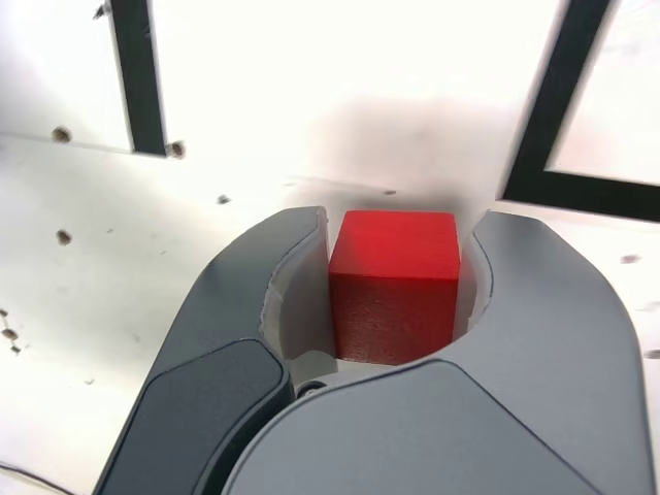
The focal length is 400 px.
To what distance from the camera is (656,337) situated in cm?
22.2

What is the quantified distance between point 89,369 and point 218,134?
0.227m

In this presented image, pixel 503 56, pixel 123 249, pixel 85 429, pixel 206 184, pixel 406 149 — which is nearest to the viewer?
pixel 503 56

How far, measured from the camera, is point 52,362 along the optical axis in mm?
311

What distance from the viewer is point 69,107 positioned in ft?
0.669

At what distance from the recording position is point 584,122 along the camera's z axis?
0.568ft

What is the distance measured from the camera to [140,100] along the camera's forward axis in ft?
0.646

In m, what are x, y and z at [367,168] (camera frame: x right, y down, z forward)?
(0.020, -0.039, 0.198)

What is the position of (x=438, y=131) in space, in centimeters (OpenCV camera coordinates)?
(5.1, -5.4, 18.4)

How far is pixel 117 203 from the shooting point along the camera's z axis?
22.9 cm

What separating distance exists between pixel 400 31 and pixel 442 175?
0.219ft

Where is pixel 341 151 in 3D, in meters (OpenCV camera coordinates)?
(0.007, -0.047, 0.195)

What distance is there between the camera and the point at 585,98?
0.553 ft

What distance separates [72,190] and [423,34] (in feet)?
0.669

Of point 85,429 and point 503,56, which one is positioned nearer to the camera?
point 503,56

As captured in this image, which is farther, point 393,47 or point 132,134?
point 132,134

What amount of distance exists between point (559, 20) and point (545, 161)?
0.057 meters

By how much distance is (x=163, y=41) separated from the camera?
0.596ft

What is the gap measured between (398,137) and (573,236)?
102 millimetres

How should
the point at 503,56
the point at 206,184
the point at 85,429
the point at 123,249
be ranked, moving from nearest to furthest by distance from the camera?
the point at 503,56, the point at 206,184, the point at 123,249, the point at 85,429

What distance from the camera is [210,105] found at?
0.634ft

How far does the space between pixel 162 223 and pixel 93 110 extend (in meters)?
0.067

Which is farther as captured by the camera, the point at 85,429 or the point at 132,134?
the point at 85,429
